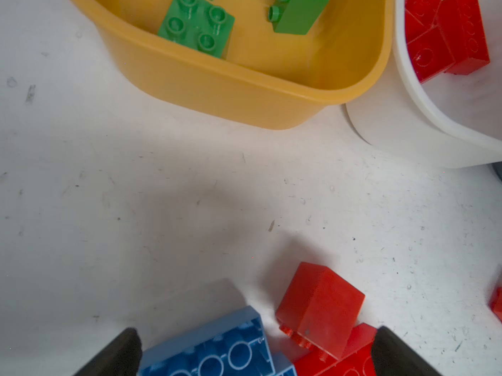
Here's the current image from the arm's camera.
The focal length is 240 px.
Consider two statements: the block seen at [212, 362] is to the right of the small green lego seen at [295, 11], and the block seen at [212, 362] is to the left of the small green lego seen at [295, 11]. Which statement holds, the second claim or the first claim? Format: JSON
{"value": "the second claim"}
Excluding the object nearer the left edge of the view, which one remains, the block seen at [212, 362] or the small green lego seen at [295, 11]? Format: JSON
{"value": "the small green lego"}
